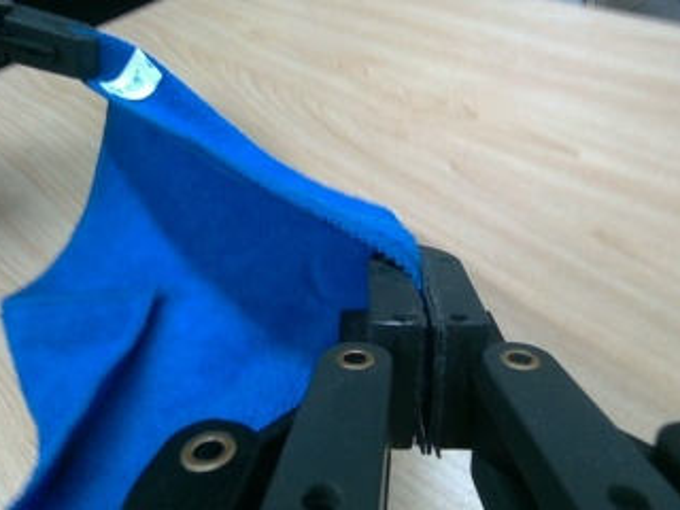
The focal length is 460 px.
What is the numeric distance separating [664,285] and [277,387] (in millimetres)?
181

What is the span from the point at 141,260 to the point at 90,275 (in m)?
0.029

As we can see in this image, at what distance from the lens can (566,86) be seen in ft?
1.023

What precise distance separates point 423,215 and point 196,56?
292 millimetres

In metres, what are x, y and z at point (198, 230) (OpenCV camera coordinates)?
(-0.077, -0.014, 0.260)

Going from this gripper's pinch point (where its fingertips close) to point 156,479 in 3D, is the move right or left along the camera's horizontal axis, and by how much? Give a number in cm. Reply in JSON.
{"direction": "left", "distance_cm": 3.6}

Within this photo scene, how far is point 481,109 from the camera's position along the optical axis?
0.308 m

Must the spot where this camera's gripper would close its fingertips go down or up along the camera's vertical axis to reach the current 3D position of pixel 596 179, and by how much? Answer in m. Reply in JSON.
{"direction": "up", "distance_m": 0.049}

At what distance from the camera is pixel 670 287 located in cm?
20.1

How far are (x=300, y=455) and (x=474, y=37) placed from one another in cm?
40.0

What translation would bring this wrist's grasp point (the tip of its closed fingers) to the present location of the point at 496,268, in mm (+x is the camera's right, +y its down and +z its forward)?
(61, 0, 112)

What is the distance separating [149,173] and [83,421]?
0.488 feet

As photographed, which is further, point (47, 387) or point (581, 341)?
point (47, 387)

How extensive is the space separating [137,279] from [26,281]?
2.70 inches

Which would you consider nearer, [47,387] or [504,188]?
[47,387]

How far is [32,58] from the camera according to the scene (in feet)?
0.806

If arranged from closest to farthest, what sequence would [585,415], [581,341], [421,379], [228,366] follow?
[585,415], [421,379], [581,341], [228,366]

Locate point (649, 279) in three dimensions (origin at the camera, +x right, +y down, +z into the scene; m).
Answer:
(0.144, 0.011, 0.205)

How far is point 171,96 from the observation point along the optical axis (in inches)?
10.26

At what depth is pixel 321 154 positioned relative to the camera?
304mm

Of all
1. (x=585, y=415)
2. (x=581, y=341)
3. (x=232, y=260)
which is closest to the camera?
(x=585, y=415)

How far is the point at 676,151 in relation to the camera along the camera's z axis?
0.254 m

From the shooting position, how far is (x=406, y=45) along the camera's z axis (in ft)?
1.250

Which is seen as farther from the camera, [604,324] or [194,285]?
[194,285]

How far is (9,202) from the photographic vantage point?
32.2cm

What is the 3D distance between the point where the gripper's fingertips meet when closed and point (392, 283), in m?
0.020

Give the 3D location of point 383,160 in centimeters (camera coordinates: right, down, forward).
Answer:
(2.8, -6.0, 29.0)
